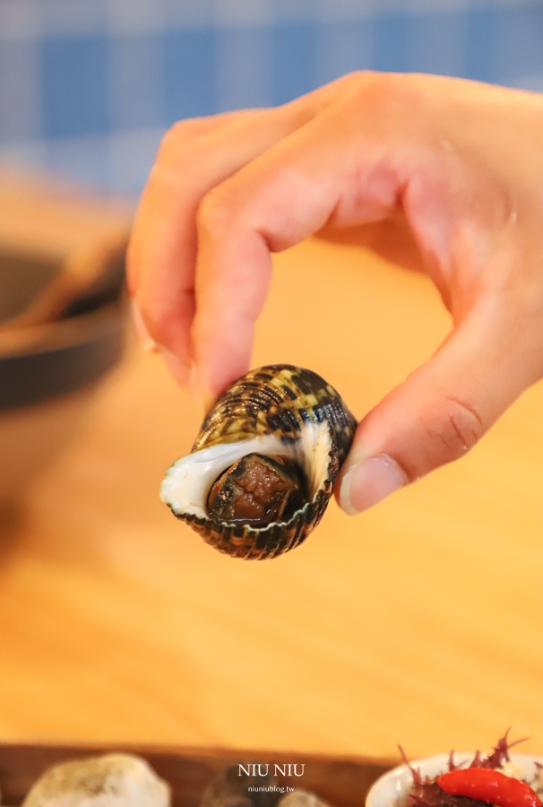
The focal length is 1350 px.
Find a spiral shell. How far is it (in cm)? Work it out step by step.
Pixel: (268, 432)
Opposite edges: (200, 534), (323, 380)
Span in pixels = √((323 − 200)² + (534 − 380)²) = 197 px
Physical span ≈ 3.5 cm
Distance from the camera = focal length × physical span / span in pixels = 1350 × 3.5 / 197 = 24.0 cm
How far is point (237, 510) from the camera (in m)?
0.23
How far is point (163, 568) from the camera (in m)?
0.33
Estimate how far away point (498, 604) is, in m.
0.31
